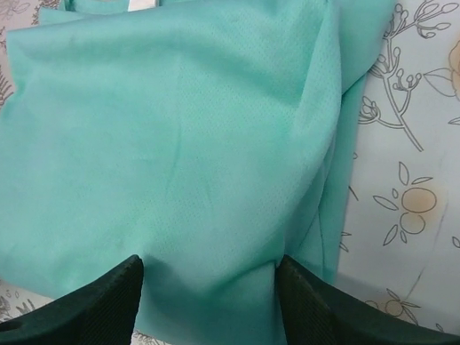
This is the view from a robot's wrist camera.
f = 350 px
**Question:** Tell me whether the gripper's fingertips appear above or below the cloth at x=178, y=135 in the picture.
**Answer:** below

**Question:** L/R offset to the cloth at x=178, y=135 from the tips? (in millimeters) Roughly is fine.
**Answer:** left: 15

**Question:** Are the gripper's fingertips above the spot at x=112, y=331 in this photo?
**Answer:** yes

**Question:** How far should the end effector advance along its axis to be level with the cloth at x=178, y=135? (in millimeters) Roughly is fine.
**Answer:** 54

